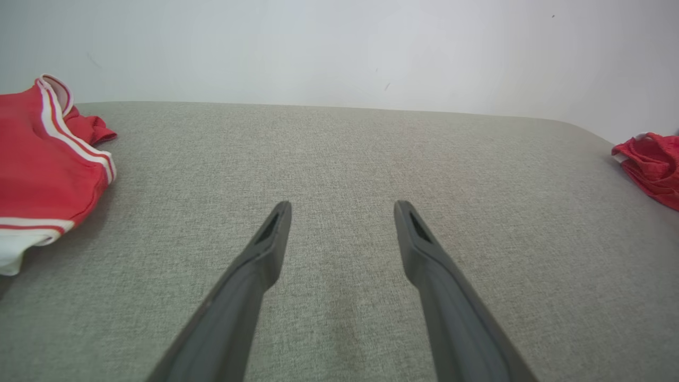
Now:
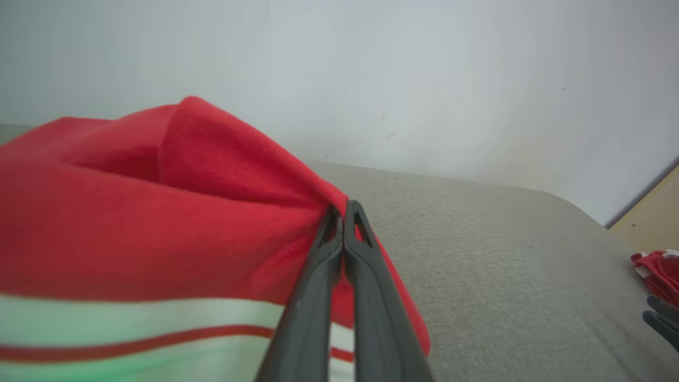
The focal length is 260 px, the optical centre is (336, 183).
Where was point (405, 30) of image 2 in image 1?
out of view
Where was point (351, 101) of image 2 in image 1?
[364, 65]
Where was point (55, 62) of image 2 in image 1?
[154, 71]
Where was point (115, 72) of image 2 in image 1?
[192, 72]
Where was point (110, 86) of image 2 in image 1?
[189, 82]
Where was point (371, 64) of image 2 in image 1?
[375, 30]
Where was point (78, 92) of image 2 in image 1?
[170, 90]
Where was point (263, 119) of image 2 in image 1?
[296, 91]
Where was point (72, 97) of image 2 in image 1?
[167, 94]
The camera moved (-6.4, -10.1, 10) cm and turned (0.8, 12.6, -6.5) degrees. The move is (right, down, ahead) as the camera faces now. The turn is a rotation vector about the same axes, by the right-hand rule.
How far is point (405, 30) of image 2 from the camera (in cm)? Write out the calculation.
Same point in image 1: out of view, so can't triangulate
Depth ≈ 43.1 cm
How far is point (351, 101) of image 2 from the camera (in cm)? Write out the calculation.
Same point in image 1: (364, 65)
Lens distortion: small
Without the rotation = (364, 65) rotated by (-0.8, -12.6, 6.5) degrees = (320, 71)
Disparity in x = 320 - 351 = -31 px
Pixels from centre = 320 - 336 = -16 px
Depth = (focal length × move right - pixels from centre × move ahead) / disparity = (260 × (-6.4) - (-16) × 10) / (-31) = (-1664 - (-160)) / (-31) = -1504 / (-31) = 48.5 cm
